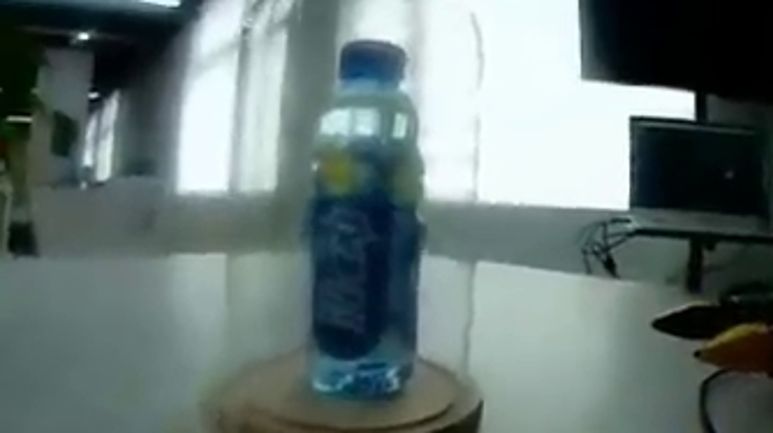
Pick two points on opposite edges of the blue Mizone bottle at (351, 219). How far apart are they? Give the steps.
Real size ≈ 6.3 cm
Opposite edges: (308, 219), (420, 219)
Size in the image = 420 - 308 = 112 px
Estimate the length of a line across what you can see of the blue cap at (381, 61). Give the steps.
Real size ≈ 3.8 cm
Opposite edges: (341, 59), (406, 63)
Size in the image = √((406 - 341)² + (63 - 59)²) = 65 px
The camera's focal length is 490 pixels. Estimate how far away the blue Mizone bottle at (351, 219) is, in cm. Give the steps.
Distance from the camera = focal length × real size / size in the image = 490 × 6.3 / 112 = 27.6 cm
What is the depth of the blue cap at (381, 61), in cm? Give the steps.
Distance from the camera = focal length × real size / size in the image = 490 × 3.8 / 65 = 28.6 cm
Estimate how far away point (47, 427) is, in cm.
20.7
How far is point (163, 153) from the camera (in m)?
4.17
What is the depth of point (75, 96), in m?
4.13
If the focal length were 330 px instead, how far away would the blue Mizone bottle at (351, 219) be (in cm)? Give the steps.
Distance from the camera = focal length × real size / size in the image = 330 × 6.3 / 112 = 18.6 cm
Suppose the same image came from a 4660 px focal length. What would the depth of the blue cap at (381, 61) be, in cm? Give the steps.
Distance from the camera = focal length × real size / size in the image = 4660 × 3.8 / 65 = 272.4 cm
